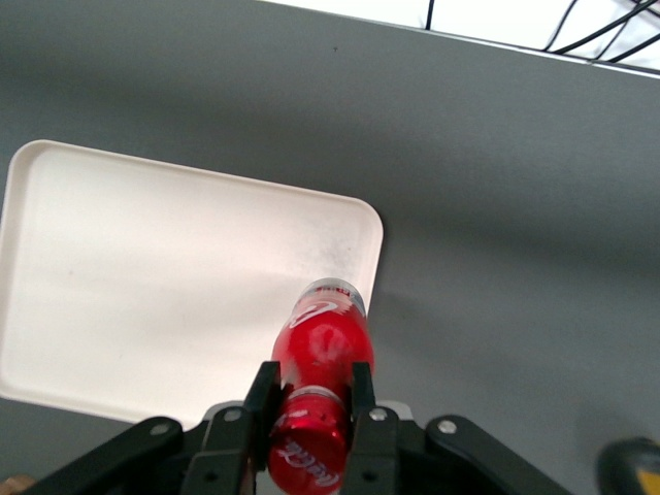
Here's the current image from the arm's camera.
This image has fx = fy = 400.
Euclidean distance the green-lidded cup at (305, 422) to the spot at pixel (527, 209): Not in view
